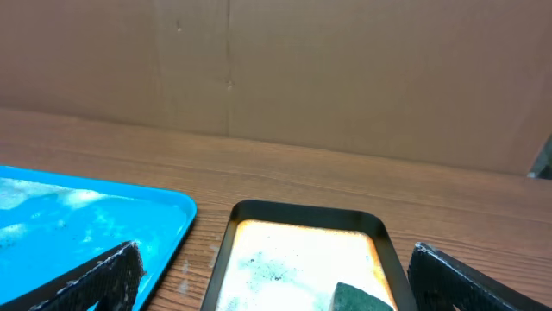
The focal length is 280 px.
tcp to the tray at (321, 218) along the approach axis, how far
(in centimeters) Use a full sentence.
The axial distance from the jaws to the tray at (321, 218) is 22.5cm.
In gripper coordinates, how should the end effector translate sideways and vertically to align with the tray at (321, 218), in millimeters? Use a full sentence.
In the gripper's frame, pointing the fingers straight at the tray at (321, 218) calls for a shift of 60mm to the right and 156mm down.
